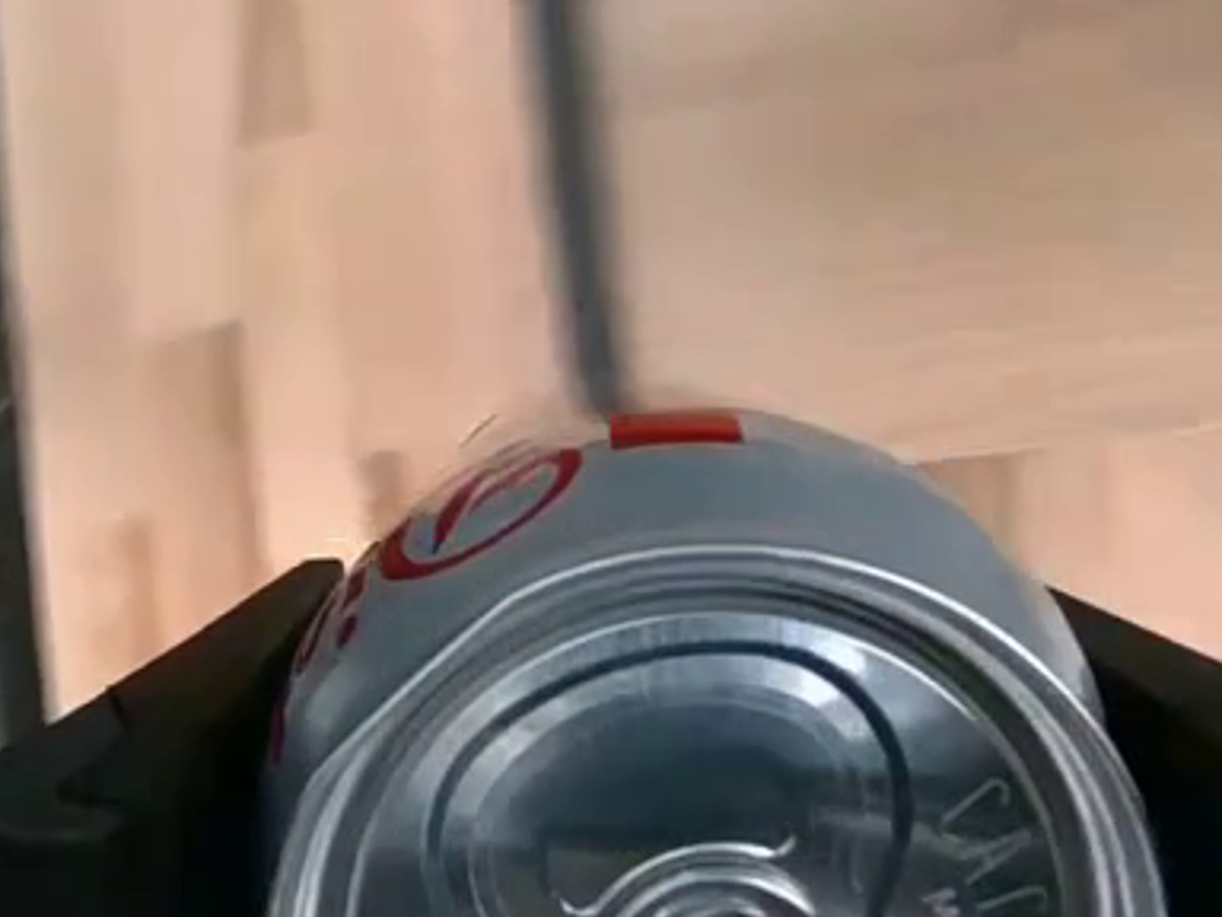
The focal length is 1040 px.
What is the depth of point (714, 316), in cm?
22.9
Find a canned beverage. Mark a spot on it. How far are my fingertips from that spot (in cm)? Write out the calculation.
Where the fingertips would meet: pixel (680, 602), depth ~ 10.9 cm
Canned beverage: pixel (692, 749), depth ~ 7.6 cm
Ahead = object depth - fingertip depth = 7.6 - 10.9 = -3.3 cm
Right of the fingertips ~ -0.2 cm
Down from the fingertips ~ 0.5 cm
Straight-line distance = sqrt(ahead**2 + right**2 + down**2) = sqrt((-3.3)**2 + (-0.2)**2 + 0.5**2) = 3.3 cm
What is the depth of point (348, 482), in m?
0.387
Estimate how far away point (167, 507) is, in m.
0.395
